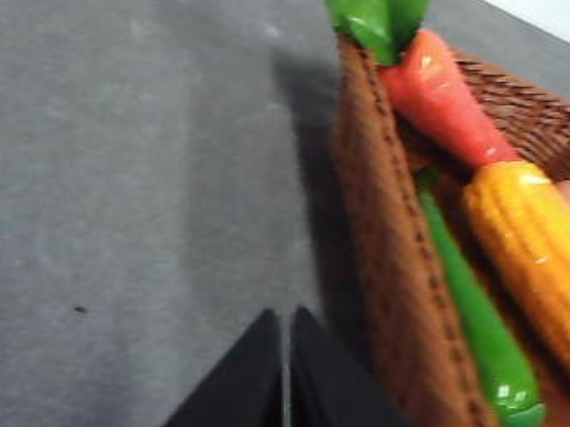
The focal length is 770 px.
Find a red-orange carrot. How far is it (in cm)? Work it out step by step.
Position in the image: (431, 96)
Edges: (417, 128), (470, 94)
Apparent span = sqrt((470 - 417)^2 + (128 - 94)^2) = 63 px
Physical span: about 3.2 cm
Distance from the camera = focal length * physical span / apparent span = 770 * 3.2 / 63 = 39.1 cm
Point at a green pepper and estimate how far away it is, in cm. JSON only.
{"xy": [506, 376], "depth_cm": 28.0}
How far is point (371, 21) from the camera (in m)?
0.379
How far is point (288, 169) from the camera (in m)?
0.391
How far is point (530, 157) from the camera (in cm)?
47.4
